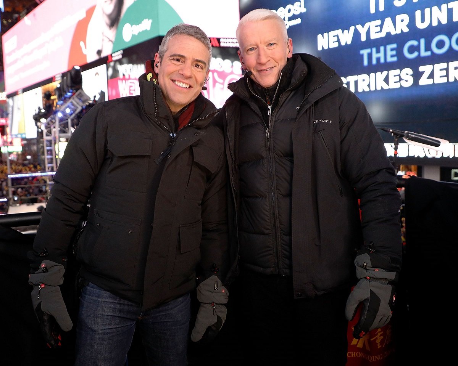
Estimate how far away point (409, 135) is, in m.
2.223
